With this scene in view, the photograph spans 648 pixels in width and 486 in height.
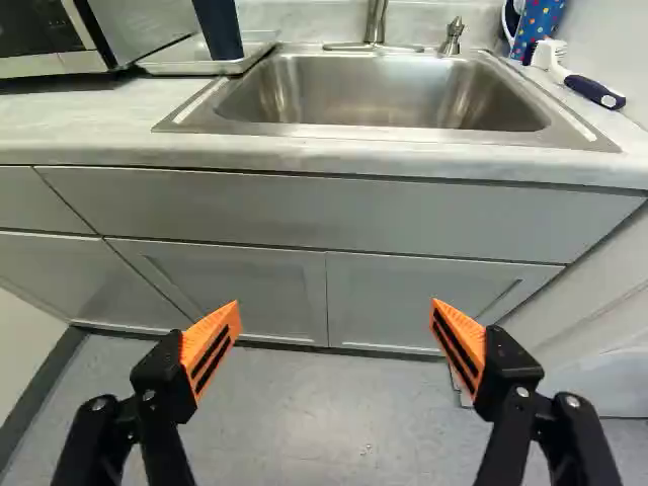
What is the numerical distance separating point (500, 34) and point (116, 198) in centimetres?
96.1

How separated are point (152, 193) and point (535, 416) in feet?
1.604

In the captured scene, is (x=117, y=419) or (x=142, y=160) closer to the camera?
(x=117, y=419)

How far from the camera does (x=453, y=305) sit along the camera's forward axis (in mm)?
605

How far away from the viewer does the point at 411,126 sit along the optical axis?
0.683 metres

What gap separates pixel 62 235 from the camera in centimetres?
49.4

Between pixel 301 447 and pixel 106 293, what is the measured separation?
76.2 centimetres

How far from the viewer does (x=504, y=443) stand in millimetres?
85

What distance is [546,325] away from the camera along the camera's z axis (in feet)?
1.676

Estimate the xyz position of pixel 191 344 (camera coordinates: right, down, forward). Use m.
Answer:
(-0.075, 0.049, 0.130)

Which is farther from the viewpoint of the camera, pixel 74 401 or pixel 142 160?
pixel 74 401

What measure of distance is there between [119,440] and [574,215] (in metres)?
0.535

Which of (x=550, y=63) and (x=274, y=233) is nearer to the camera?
(x=274, y=233)

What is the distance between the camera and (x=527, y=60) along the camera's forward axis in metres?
0.547

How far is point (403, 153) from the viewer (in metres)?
0.305

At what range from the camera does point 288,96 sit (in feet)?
2.118

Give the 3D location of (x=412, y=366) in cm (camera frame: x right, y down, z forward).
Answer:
(30.8, 43.3, 93.3)

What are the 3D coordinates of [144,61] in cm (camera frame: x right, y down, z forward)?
(-37.4, -38.3, 46.9)

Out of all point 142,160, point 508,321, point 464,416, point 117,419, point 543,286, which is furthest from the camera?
point 464,416

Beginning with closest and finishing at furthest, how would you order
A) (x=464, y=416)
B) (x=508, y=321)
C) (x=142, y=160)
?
1. (x=142, y=160)
2. (x=508, y=321)
3. (x=464, y=416)

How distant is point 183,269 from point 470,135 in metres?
0.612

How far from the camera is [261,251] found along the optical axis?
1.574ft

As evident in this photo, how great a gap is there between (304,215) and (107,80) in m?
0.521
